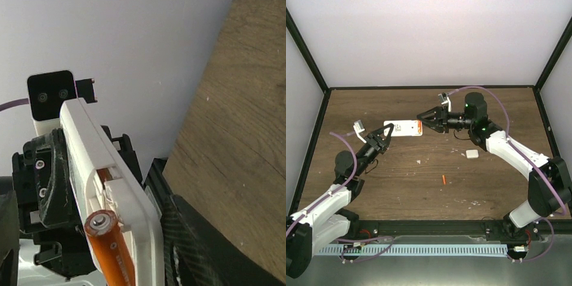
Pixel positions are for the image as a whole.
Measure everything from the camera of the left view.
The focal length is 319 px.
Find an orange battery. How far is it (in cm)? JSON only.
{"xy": [112, 254], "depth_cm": 9.7}
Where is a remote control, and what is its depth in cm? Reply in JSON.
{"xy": [98, 148], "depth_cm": 13.6}
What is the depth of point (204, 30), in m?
0.678
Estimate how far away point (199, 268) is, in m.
0.063
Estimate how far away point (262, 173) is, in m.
0.430
